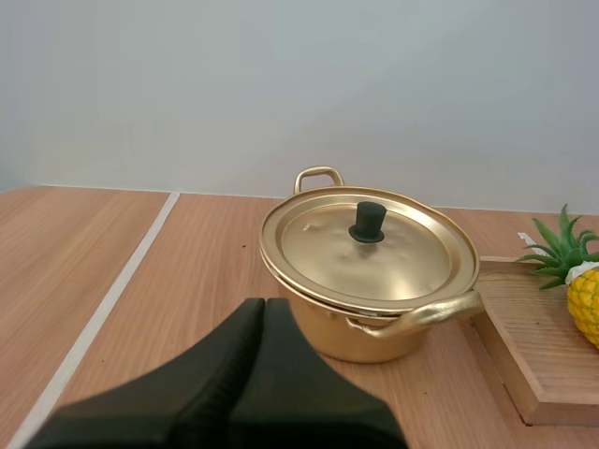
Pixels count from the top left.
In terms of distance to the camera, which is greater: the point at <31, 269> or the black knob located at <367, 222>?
point at <31, 269>
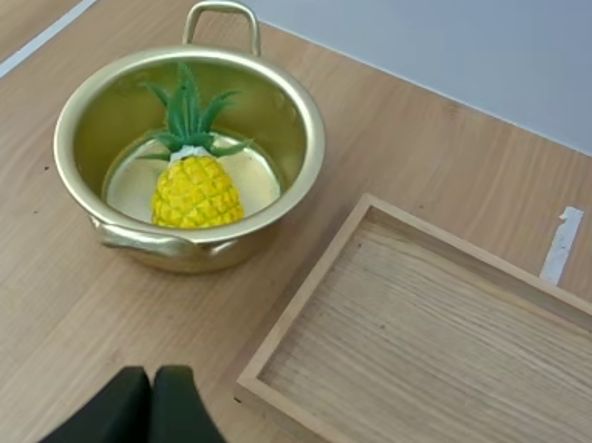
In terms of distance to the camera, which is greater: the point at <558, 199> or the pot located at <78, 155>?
point at <558, 199>
